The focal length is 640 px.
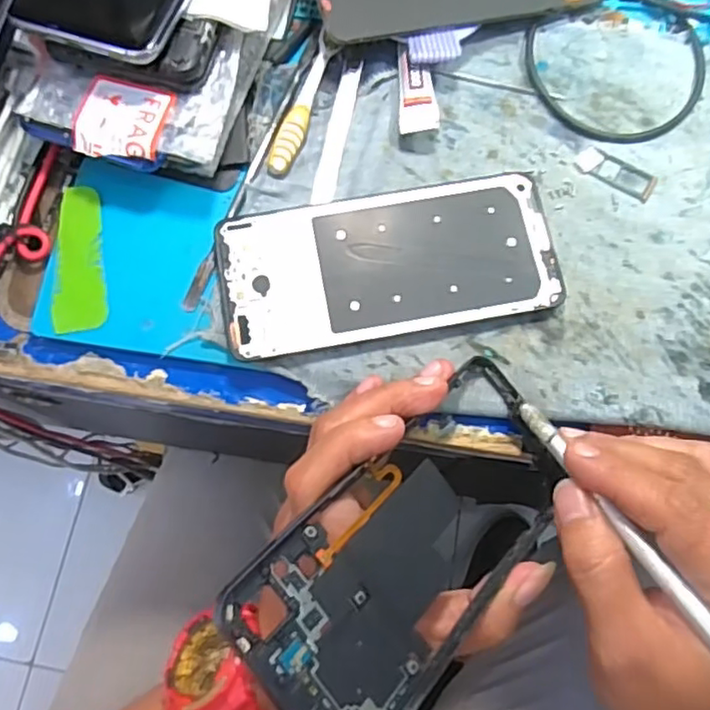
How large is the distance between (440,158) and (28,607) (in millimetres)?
1040

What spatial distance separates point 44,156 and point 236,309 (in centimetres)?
12.9

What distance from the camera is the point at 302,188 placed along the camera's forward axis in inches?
12.62

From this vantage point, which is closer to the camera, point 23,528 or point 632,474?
point 632,474

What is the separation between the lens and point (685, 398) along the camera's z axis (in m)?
0.290

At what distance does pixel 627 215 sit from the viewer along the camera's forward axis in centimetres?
31.7

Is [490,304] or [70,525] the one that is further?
[70,525]

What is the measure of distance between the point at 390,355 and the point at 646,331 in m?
0.121

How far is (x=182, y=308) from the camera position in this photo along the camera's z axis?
0.303 meters

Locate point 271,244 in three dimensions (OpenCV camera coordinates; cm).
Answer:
(-3.9, -5.3, 30.4)

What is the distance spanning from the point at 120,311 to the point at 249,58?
0.145m

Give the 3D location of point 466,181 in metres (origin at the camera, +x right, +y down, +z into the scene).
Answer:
(0.056, -0.087, 0.317)

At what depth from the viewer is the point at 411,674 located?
0.740 ft

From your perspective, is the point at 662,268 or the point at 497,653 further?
the point at 497,653

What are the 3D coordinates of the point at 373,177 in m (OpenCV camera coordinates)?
(0.009, -0.089, 0.316)

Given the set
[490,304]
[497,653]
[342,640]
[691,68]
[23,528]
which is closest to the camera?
[342,640]

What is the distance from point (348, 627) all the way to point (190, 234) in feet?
0.633

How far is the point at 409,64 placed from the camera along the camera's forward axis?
319 millimetres

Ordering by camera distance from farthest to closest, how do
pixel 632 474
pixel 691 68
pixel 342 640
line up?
1. pixel 691 68
2. pixel 632 474
3. pixel 342 640

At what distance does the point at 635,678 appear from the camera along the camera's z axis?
23.2cm

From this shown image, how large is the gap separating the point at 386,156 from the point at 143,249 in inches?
5.05

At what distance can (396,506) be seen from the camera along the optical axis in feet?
0.815

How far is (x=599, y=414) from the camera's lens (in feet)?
0.944
